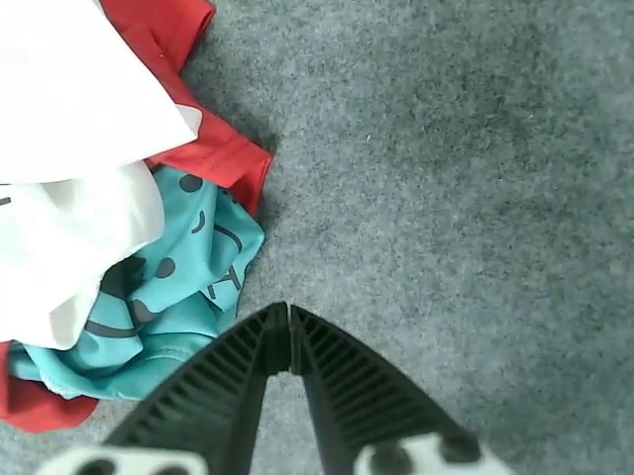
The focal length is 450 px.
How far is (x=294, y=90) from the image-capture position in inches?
8.71

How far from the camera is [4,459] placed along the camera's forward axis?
0.887 feet

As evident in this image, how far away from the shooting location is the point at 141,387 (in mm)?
194

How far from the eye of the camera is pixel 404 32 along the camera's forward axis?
8.41 inches

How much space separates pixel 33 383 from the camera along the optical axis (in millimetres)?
206

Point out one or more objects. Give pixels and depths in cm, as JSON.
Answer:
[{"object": "red shirt", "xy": [223, 159], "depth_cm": 19.0}]

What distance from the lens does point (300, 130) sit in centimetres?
22.4

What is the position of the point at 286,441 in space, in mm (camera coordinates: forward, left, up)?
(254, 16, -115)

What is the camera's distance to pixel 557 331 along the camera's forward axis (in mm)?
233

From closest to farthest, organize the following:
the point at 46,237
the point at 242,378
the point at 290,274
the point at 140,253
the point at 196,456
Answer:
the point at 196,456, the point at 242,378, the point at 46,237, the point at 140,253, the point at 290,274

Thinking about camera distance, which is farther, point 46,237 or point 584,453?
point 584,453

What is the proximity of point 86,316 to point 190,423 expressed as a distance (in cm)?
11.8

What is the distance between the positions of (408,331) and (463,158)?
0.306 feet

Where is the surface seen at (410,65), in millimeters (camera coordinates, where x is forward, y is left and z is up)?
(216, -46, 83)

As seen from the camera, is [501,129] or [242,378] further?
[501,129]

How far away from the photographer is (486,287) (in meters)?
0.23

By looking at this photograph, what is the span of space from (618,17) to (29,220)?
266 millimetres

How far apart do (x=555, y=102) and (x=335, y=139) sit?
0.347ft
